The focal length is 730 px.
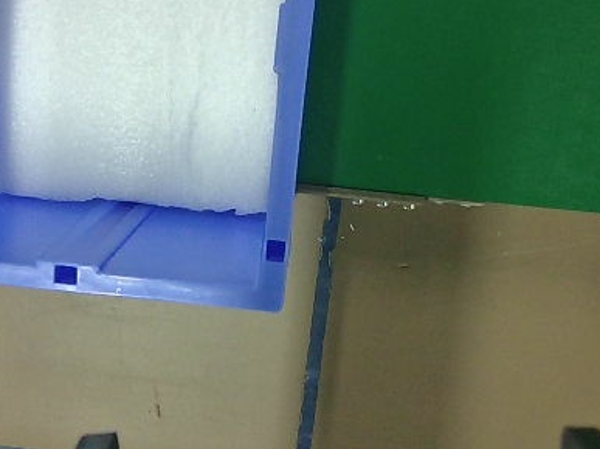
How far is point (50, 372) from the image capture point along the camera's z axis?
19.68 inches

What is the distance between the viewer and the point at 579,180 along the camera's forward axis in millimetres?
401

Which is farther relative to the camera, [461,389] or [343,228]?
[461,389]

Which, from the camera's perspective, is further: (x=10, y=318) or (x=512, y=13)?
(x=10, y=318)

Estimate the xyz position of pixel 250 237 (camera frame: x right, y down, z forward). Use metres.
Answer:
(-0.028, 0.007, 0.412)

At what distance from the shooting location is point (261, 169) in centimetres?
43.3

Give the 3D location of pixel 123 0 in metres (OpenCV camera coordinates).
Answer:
(-0.102, -0.129, 0.409)

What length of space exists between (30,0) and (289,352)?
10.84 inches

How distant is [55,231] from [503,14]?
0.878ft

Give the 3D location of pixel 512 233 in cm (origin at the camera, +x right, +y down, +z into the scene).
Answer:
(13.7, 0.5, 47.0)

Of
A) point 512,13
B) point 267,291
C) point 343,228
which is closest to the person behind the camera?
point 267,291

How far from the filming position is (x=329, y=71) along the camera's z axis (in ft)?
1.28

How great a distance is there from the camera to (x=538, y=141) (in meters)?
0.40

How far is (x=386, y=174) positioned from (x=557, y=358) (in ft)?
0.65

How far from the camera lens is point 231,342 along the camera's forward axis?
0.49 meters

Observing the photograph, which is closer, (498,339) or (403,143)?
(403,143)

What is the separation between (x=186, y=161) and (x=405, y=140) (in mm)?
131

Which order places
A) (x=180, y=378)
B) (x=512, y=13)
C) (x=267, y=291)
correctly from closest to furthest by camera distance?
(x=267, y=291)
(x=512, y=13)
(x=180, y=378)

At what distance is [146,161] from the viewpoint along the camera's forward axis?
0.43 meters

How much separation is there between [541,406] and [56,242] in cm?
34.1

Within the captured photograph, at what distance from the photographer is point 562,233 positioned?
47.0 centimetres

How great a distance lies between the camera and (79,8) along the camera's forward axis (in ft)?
1.35

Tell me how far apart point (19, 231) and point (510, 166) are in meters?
0.27
